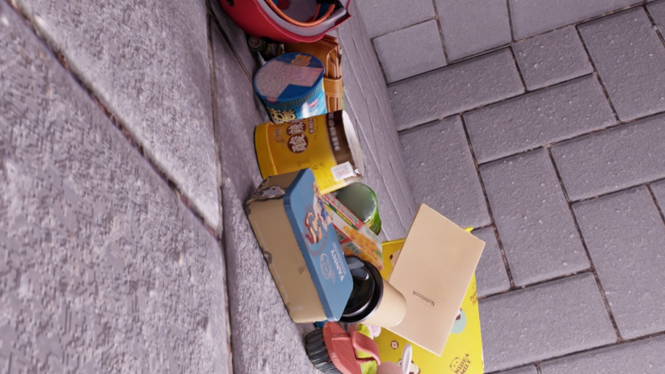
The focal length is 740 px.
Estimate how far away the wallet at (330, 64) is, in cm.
106.2
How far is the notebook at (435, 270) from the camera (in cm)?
119.5
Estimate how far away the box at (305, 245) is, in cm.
85.1
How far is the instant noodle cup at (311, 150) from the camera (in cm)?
95.2
